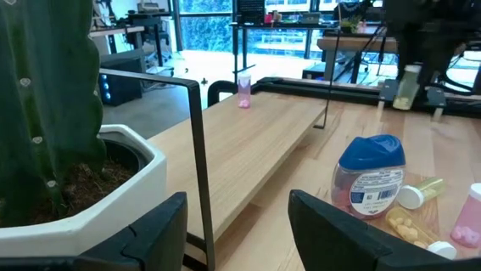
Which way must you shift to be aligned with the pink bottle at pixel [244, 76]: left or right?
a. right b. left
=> a
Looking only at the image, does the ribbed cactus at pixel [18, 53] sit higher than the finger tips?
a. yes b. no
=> a
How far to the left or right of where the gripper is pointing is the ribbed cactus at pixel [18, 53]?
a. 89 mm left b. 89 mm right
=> a
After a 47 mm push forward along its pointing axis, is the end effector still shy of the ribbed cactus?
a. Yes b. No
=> b
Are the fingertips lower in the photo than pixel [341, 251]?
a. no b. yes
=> a
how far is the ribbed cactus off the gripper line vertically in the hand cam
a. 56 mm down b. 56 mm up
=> b
